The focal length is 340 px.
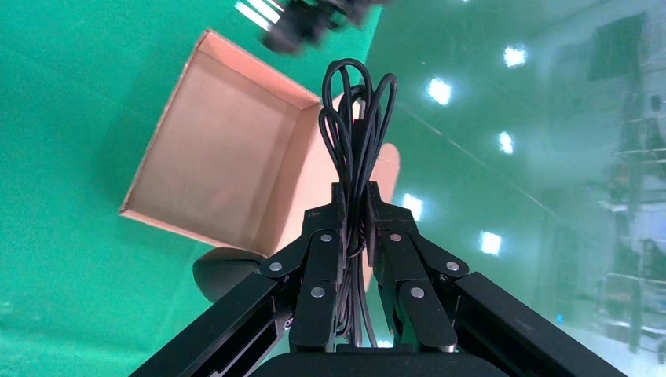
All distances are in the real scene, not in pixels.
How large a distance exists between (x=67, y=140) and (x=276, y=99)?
0.250 m

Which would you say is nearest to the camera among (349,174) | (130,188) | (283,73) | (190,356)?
(190,356)

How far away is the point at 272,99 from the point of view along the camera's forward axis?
0.487m

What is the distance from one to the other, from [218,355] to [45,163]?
38.0 centimetres

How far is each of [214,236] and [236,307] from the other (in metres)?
0.371

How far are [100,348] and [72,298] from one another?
0.062m

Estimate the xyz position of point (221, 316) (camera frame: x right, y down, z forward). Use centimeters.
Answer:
(-2.7, 3.0, 8.2)

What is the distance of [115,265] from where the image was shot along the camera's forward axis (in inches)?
14.71

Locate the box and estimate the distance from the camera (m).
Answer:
(219, 157), 0.441 m

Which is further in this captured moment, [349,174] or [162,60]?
[162,60]

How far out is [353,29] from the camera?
579 millimetres

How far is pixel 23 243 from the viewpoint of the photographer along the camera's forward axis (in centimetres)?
33.1

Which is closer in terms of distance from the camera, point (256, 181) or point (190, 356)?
point (190, 356)

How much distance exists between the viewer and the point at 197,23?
0.435 metres

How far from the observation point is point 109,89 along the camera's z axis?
0.376 metres

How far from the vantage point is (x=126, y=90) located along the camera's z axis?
0.385 m

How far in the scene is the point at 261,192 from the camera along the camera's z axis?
0.472m

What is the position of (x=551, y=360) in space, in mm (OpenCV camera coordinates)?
(45, 35, 71)
